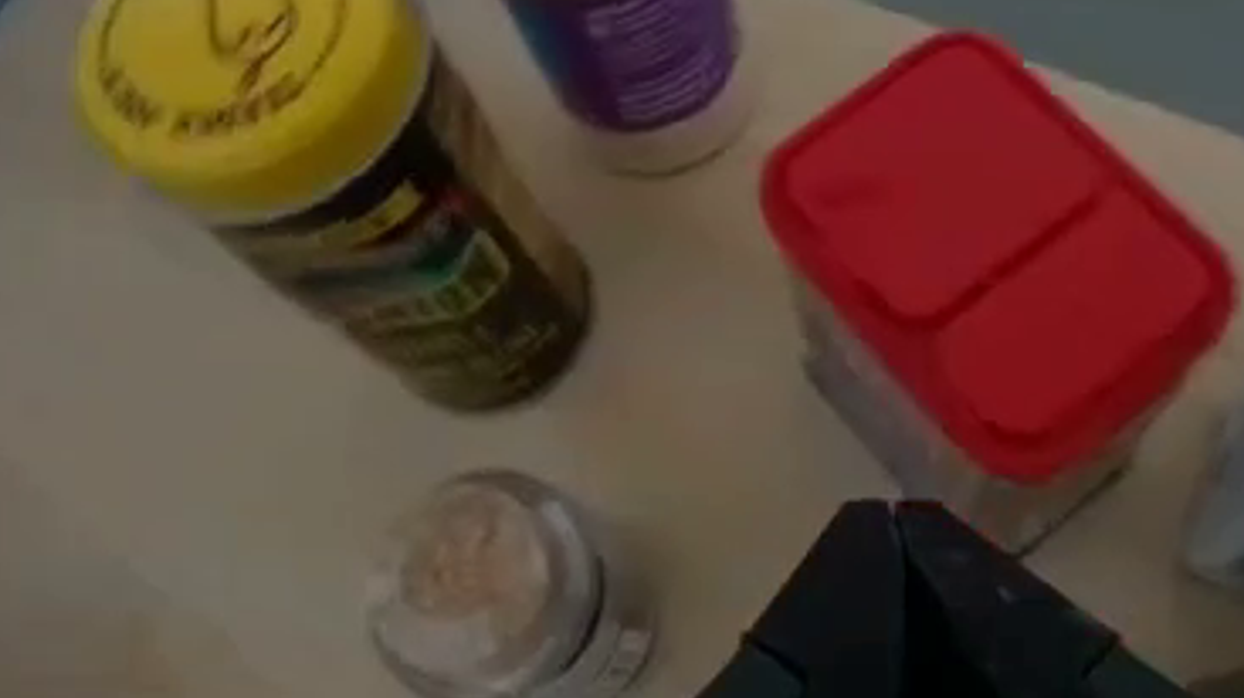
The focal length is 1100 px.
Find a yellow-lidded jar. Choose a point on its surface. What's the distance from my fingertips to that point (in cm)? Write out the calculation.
Where the fingertips would meet: pixel (895, 544), depth: about 10.9 cm
Yellow-lidded jar: pixel (272, 93), depth: about 14.8 cm
Forward = object depth - fingertip depth = 14.8 - 10.9 = 3.9 cm
Right of the fingertips: about -8.0 cm
Down from the fingertips: about -5.4 cm
Distance = sqrt(forward^2 + right^2 + down^2) = sqrt(3.9^2 + (-8.0)^2 + (-5.4)^2) = 10.4 cm
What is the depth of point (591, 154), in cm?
25.6
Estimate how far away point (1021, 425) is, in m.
0.149
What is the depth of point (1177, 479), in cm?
22.2
